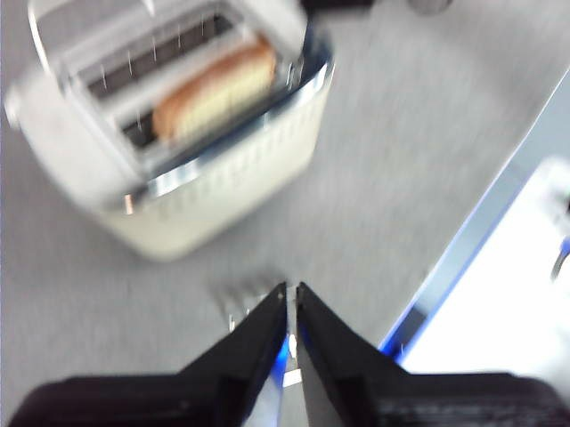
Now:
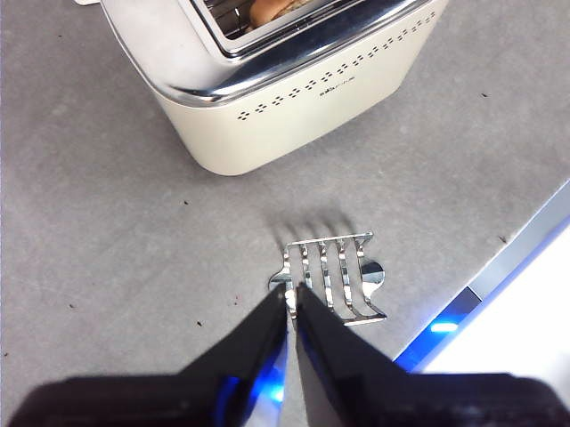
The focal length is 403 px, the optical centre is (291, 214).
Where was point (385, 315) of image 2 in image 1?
hidden
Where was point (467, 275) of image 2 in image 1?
[396, 314]
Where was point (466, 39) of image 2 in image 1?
[364, 108]
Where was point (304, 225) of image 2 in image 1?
[244, 286]
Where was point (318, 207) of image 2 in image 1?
[255, 272]
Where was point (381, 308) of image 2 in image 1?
hidden
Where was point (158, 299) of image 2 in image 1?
hidden
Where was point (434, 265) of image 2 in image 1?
[366, 309]
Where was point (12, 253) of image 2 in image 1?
out of view
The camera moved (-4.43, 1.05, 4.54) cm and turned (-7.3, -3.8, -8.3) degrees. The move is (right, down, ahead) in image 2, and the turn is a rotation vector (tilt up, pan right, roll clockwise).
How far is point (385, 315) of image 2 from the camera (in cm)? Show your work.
Same point in image 1: hidden, so can't triangulate
Estimated depth ≈ 40.6 cm
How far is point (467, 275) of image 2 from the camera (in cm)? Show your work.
Same point in image 1: (396, 314)
Lens distortion: small
With the camera's turn undone = (396, 314) rotated by (7.3, 3.8, 8.3) degrees = (410, 278)
Shift in x = 410 - 467 = -57 px
Pixels from centre = 410 - 291 = 119 px
Depth = (focal length · move right - pixels from centre · move ahead) / shift = (403 · (-4.43) - 119 · 4.54) / (-57) = (-1785.29 - 540.26) / (-57) = -2325.55 / (-57) = 40.8 cm
